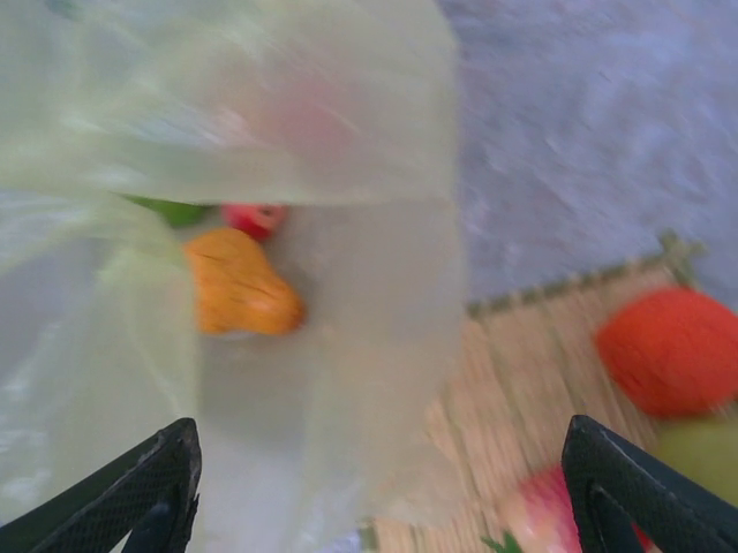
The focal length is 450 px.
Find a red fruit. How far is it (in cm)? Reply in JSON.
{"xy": [667, 348], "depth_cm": 19.4}
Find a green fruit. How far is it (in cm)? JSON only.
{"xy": [698, 448], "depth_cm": 18.4}
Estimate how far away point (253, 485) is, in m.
0.269
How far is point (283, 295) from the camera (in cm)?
28.0
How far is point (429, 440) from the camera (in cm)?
25.1
